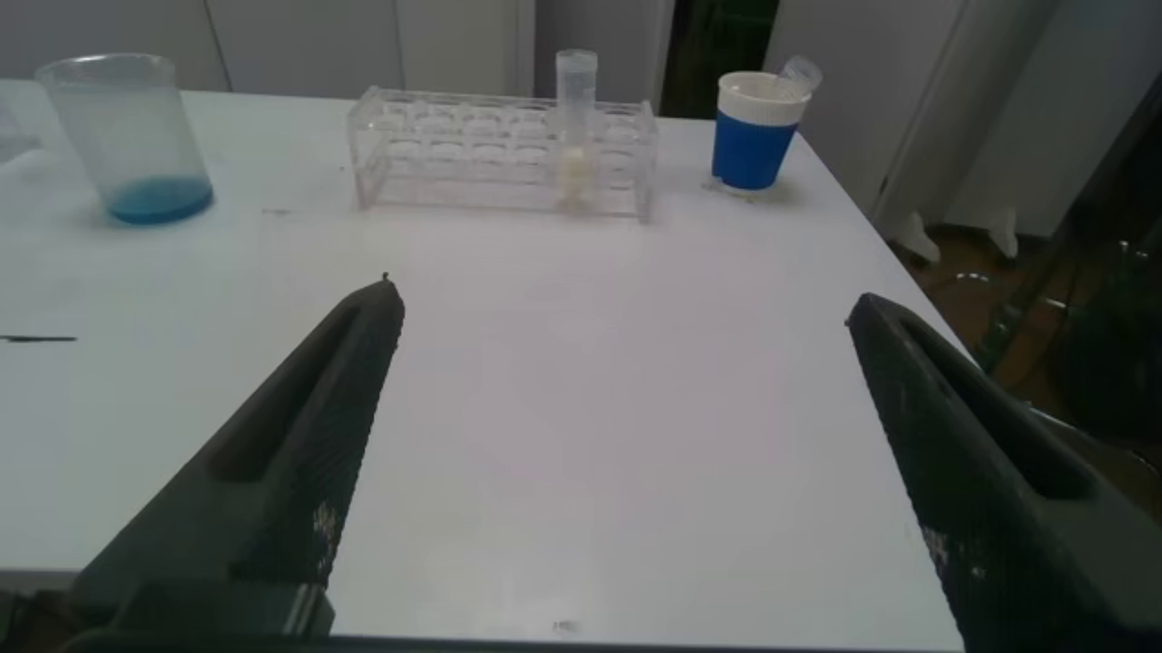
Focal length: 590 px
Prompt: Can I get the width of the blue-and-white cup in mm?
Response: 64

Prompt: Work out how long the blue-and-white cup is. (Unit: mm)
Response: 101

